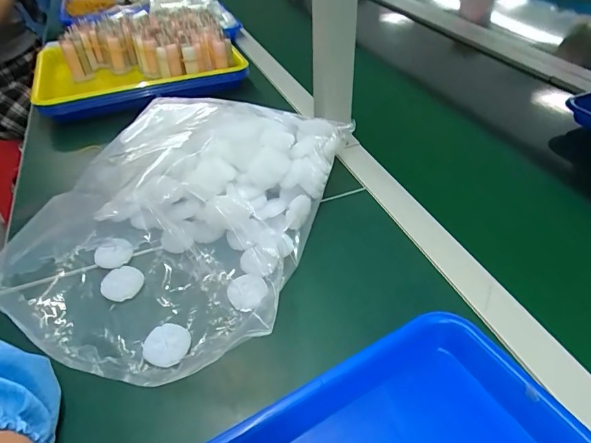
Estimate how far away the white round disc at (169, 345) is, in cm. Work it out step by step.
Edges: (142, 345), (191, 344)
Actual span ≈ 4.0 cm
Span in pixels = √((191 − 142)² + (345 − 344)²) = 49 px
Focal length ≈ 410 px
Distance = focal length × actual span ÷ span in pixels = 410 × 4.0 ÷ 49 = 33.5 cm
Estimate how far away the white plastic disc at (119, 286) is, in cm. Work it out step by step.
Edges: (100, 283), (144, 283)
Actual span ≈ 4.1 cm
Span in pixels = 144 − 100 = 44 px
Distance = focal length × actual span ÷ span in pixels = 410 × 4.1 ÷ 44 = 38.2 cm
